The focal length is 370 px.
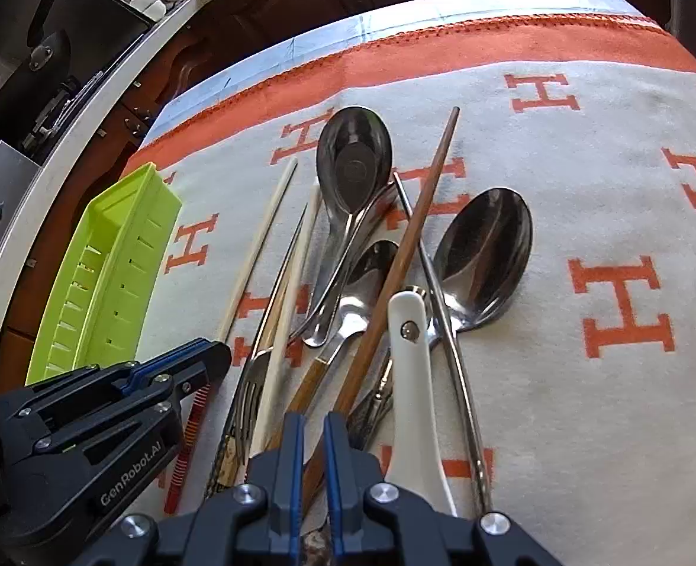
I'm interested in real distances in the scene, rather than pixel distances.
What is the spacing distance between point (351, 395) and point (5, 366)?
458 mm

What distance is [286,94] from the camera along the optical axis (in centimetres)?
30.3

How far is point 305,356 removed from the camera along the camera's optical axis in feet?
0.562

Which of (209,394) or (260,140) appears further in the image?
(260,140)

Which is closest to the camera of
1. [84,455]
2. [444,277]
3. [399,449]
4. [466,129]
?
[84,455]

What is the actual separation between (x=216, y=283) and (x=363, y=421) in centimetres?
13.6

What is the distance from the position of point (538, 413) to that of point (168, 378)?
0.511 feet

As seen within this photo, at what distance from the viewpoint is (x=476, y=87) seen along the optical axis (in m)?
0.214

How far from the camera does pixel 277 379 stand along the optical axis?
0.166 metres

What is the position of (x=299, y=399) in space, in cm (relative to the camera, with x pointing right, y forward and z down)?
(-2.1, 15.0, 5.0)

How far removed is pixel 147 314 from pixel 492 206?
0.785ft

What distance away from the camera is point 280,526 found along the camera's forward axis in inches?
2.59

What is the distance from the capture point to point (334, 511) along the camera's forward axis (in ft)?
0.230

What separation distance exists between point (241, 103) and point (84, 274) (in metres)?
0.235

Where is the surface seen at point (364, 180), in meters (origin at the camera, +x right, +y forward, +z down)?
(0.009, 0.189, -0.055)

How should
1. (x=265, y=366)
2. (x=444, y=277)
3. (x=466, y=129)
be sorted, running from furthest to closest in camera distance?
1. (x=466, y=129)
2. (x=265, y=366)
3. (x=444, y=277)

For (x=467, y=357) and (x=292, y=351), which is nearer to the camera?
(x=467, y=357)

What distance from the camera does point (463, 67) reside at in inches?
9.02

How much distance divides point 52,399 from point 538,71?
35.0cm

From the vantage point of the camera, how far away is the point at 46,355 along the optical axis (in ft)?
0.772

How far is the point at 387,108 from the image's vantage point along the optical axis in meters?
0.235

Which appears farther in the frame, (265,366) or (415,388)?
(265,366)

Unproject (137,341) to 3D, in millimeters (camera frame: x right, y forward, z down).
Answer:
(-154, 232, 40)
